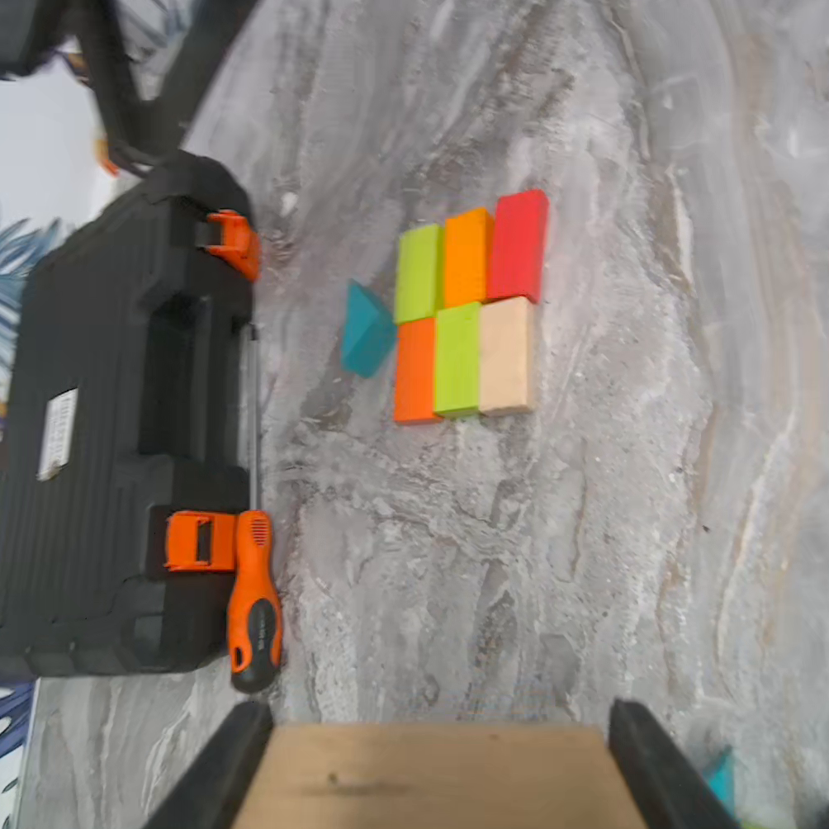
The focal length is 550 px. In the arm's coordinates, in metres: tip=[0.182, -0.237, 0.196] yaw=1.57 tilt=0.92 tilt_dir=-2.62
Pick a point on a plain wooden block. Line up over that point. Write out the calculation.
Plain wooden block: at (437, 819)
Going straight down, the gripper lands at: (447, 736)
Gap right in the picture ≈ 0.015 m
Gap up in the picture ≈ -0.002 m
Picture right, in the arm's axes = (cos(yaw), sin(yaw)) = (cos(1.57), sin(1.57)) = (0.001, 1.000)
Picture up, in the arm's axes = (-sin(yaw), cos(yaw)) = (-1.000, 0.001)
Move = gap right × picture right + gap up × picture up = 0.015 × (0.001, 1.000) + (-0.002) × (-1.000, 0.001) = (0.002, 0.015) m
Goal = tip + move = (0.182, -0.237) + (0.002, 0.015) = (0.184, -0.222) m
Distance to move = √(0.002² + 0.015²) = 0.015 m
Lined up to begin with (within 0.02 m)? 0.015 < 0.02, so yes
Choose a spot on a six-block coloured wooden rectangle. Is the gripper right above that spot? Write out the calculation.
Six-block coloured wooden rectangle: at (466, 315)
Going straight down, the gripper lands at: (447, 736)
Gap right in the picture ≈ -0.093 m, ignoring height (the point only appears right of the landing spot because of the viewpoint)
Gap up in the picture ≈ 0.172 m
Picture right, in the arm's axes = (cos(yaw), sin(yaw)) = (cos(1.57), sin(1.57)) = (0.001, 1.000)
Picture up, in the arm's axes = (-sin(yaw), cos(yaw)) = (-1.000, 0.001)
Move = gap right × picture right + gap up × picture up = -0.093 × (0.001, 1.000) + 0.172 × (-1.000, 0.001) = (-0.172, -0.093) m
Goal = tip + move = (0.182, -0.237) + (-0.172, -0.093) = (0.010, -0.330) m
Distance to move = √((-0.172)² + (-0.093)²) = 0.196 m
Lined up (within 0.02 m)? 0.196 ≥ 0.02, so no
